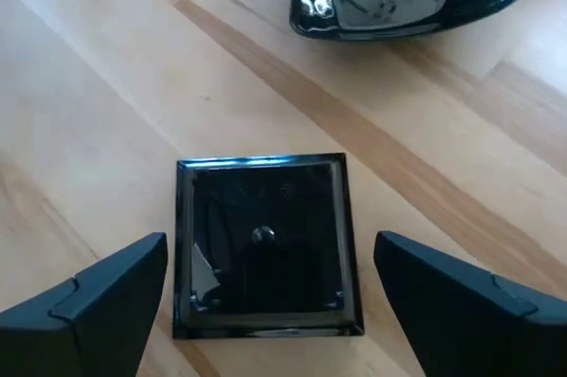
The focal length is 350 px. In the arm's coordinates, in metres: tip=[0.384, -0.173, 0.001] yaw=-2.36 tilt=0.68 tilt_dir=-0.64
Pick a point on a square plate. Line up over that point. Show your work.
Square plate: pixel (266, 275)
Where the gripper would land: (279, 247)
Error right in the picture ≈ -0.004 m
Error up in the picture ≈ -0.009 m
Picture right, in the arm's axes = (cos(yaw), sin(yaw)) = (cos(-2.36), sin(-2.36)) = (-0.710, -0.704)
Picture up, in the arm's axes = (-sin(yaw), cos(yaw)) = (0.704, -0.710)
Move = error right * picture right + error up * picture up = -0.004 * (-0.710, -0.704) + (-0.009) * (0.704, -0.710) = (-0.003, 0.009) m
Goal = tip + move = (0.384, -0.173) + (-0.003, 0.009) = (0.381, -0.164) m
Length of the move = sqrt((-0.003)^2 + 0.009^2) = 0.009 m
Lined up before the move (within 0.02 m)? 0.009 < 0.02, so yes
